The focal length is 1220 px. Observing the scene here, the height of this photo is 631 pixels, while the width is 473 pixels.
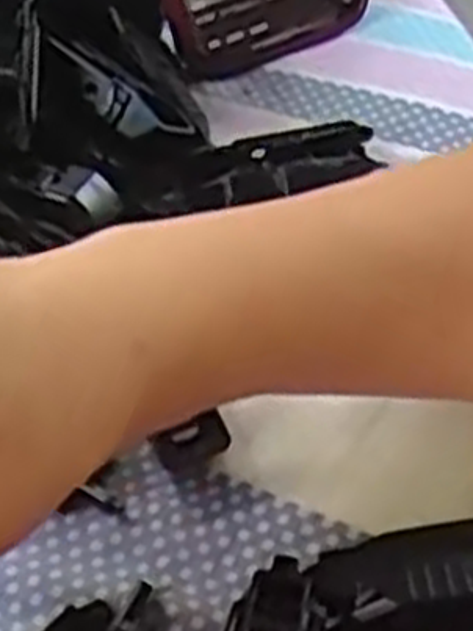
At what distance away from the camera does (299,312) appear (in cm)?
26.3

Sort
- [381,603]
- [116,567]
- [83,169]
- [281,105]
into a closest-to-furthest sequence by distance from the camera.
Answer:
[381,603] < [116,567] < [83,169] < [281,105]

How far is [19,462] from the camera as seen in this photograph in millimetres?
224

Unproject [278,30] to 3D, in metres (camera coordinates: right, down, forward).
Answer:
(0.015, -0.104, 0.438)

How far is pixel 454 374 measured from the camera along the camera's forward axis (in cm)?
29.6

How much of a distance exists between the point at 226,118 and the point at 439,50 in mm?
84

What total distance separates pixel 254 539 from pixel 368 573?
0.130 ft

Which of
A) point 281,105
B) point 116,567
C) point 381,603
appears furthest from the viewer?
point 281,105

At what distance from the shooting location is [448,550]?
0.277m

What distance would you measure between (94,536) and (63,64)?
0.157m

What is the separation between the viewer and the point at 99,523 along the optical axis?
311mm

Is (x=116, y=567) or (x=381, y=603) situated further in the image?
(x=116, y=567)

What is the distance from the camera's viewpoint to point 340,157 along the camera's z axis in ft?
1.259

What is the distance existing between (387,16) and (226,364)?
0.244 meters

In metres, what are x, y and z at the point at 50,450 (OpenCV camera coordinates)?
(-0.034, 0.025, 0.227)

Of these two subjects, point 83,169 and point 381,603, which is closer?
point 381,603

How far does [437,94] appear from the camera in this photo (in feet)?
1.377

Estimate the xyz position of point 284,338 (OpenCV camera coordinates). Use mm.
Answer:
(10, 5, 261)

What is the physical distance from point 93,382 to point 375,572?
0.085 metres

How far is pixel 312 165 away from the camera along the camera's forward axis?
0.381 metres

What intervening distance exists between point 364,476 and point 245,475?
0.101 feet

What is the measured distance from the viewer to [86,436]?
0.759 ft
